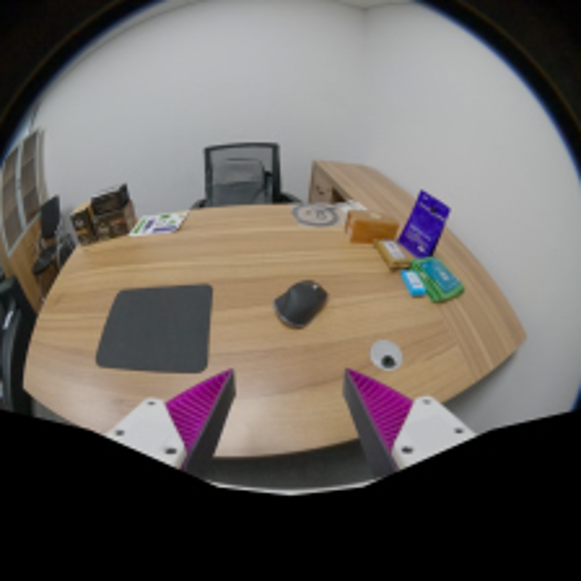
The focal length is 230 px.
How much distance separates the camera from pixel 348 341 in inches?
16.06

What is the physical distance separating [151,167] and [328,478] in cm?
240.7

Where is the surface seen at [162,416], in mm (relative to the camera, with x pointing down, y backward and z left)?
(61, -83, 62)

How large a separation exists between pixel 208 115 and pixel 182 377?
1792mm

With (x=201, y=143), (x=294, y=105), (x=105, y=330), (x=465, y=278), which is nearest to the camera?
(x=105, y=330)

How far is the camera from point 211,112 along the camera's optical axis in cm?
123.8

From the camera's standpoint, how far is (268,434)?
28.0cm

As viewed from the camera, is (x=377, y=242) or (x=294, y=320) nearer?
(x=294, y=320)

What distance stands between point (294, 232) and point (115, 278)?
1.745ft

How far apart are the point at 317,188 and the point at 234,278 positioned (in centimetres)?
111.1

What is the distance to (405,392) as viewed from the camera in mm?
334

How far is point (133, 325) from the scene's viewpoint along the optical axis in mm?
378

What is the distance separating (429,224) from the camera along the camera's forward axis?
1.860 ft

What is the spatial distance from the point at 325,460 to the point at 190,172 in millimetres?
2146

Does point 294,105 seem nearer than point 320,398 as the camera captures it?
No

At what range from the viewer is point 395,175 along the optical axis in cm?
122.6

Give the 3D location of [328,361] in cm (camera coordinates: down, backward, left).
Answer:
(12.5, -37.6, -6.4)

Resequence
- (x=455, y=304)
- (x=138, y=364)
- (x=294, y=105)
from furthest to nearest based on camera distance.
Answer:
(x=294, y=105) → (x=455, y=304) → (x=138, y=364)

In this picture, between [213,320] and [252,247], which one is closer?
[213,320]

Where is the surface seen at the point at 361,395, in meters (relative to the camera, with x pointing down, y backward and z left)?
(0.064, -0.122, -0.043)

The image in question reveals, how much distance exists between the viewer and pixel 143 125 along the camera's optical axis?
1.125 meters

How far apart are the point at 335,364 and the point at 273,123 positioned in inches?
69.48

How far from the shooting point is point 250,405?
12.17 inches
